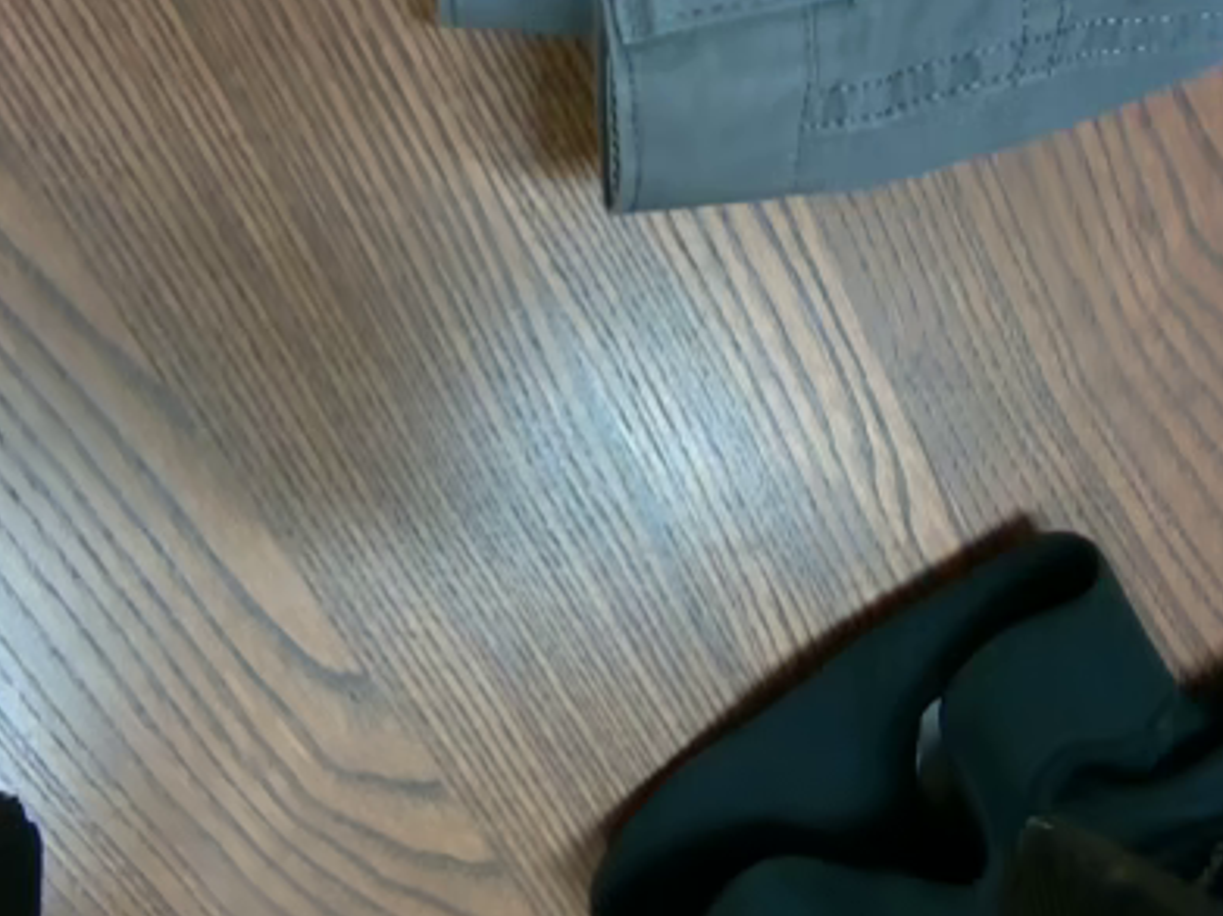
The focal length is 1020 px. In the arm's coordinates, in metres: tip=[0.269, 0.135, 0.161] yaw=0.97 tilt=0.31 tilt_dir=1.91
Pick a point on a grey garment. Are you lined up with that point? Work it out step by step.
Grey garment: pixel (830, 57)
Spot straight below the gripper: (401, 487)
Offset right in the image ≈ 0.077 m
Offset up in the image ≈ 0.094 m
Image right, in the arm's axes = (cos(yaw), sin(yaw)) = (cos(0.97), sin(0.97)) = (0.565, 0.825)
Image up, in the arm's axes = (-sin(yaw), cos(yaw)) = (-0.825, 0.565)
Move = offset right × image right + offset up × image up = 0.077 × (0.565, 0.825) + 0.094 × (-0.825, 0.565) = (-0.034, 0.117) m
New position = tip + move = (0.269, 0.135) + (-0.034, 0.117) = (0.235, 0.252) m
Distance to move = √((-0.034)² + 0.117²) = 0.122 m
Lined up (within 0.02 m)? 0.122 ≥ 0.02, so no
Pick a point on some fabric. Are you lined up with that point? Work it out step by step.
Fabric: pixel (796, 880)
Spot straight below the gripper: (401, 487)
Offset right in the image ≈ 0.106 m
Offset up in the image ≈ -0.110 m
Image right, in the arm's axes = (cos(yaw), sin(yaw)) = (cos(0.97), sin(0.97)) = (0.565, 0.825)
Image up, in the arm's axes = (-sin(yaw), cos(yaw)) = (-0.825, 0.565)
Move = offset right × image right + offset up × image up = 0.106 × (0.565, 0.825) + (-0.110) × (-0.825, 0.565) = (0.151, 0.025) m
New position = tip + move = (0.269, 0.135) + (0.151, 0.025) = (0.420, 0.160) m
Distance to move = √(0.151² + 0.025²) = 0.153 m
Lined up (within 0.02 m)? 0.153 ≥ 0.02, so no
